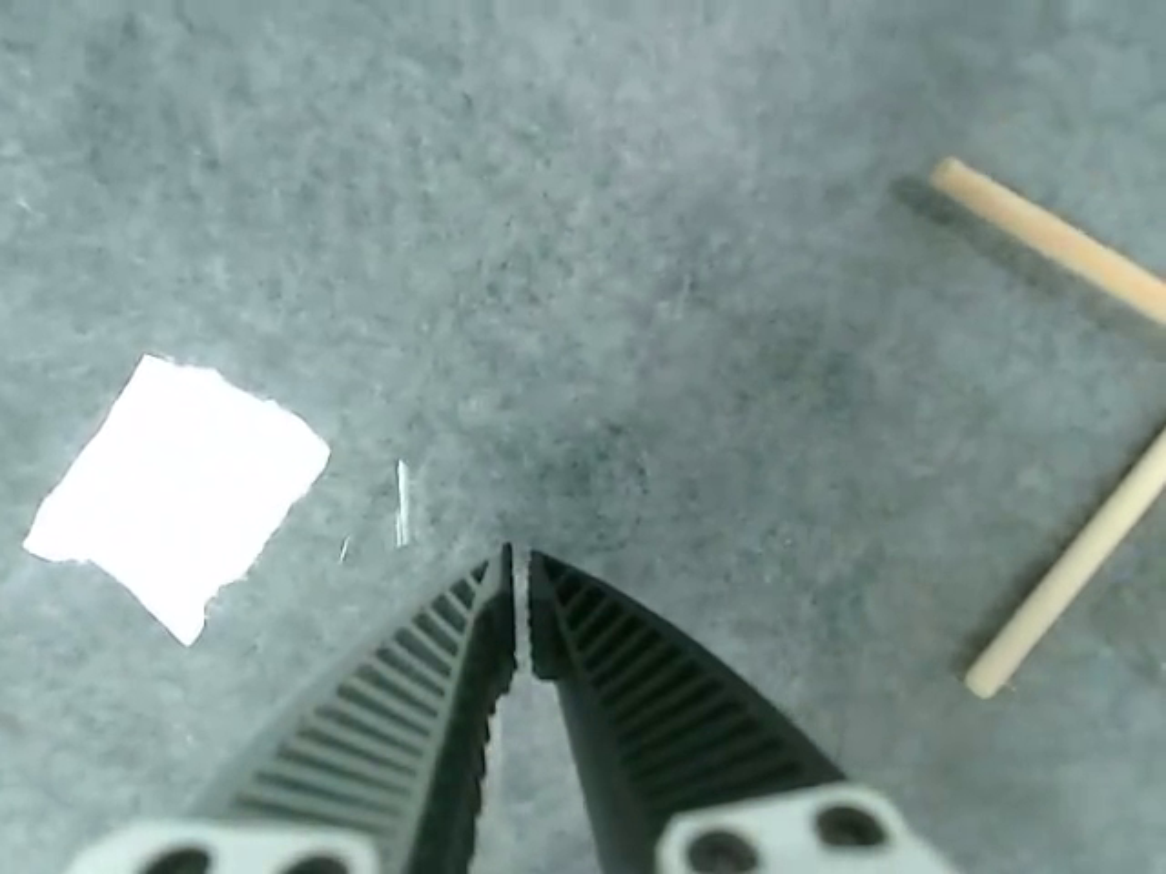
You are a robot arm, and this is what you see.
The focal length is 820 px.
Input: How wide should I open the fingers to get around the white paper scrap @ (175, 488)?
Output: 32 mm
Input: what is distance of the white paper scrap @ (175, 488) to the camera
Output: 137 mm
